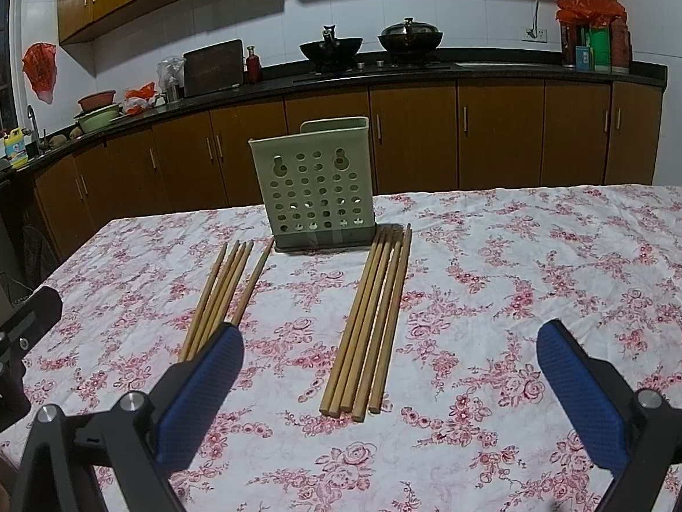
### the pale perforated utensil holder how wide
No need to be exact. Answer in a sentence.
The pale perforated utensil holder has a width of 127 millimeters.

### Looking at this photo, what's the depth of the wooden chopstick @ (376, 397)? No need to be exact. Answer in a sentence.
By my estimate, the wooden chopstick @ (376, 397) is 229 millimeters from the camera.

